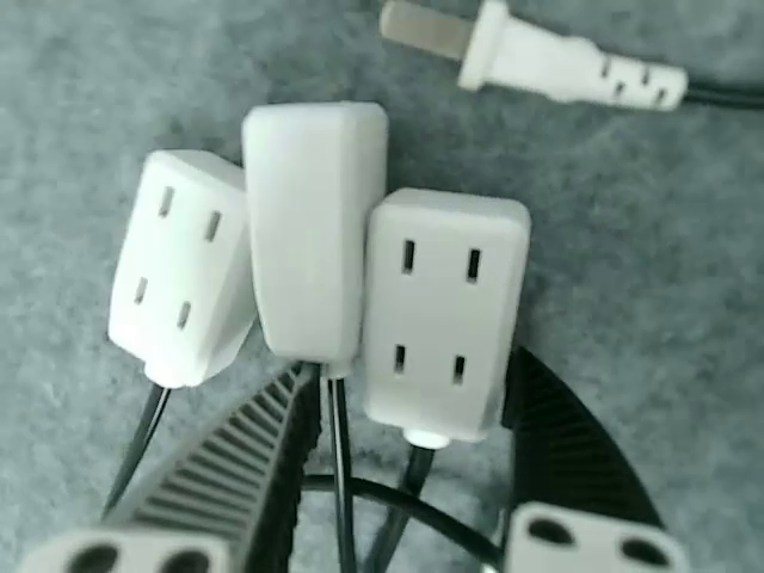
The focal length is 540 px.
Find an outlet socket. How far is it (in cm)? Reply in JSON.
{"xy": [444, 288], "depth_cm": 11.7}
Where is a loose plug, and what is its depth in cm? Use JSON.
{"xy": [537, 61], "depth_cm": 12.1}
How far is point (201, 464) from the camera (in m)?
0.09
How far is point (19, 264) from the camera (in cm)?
17.5
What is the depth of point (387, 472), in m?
0.16
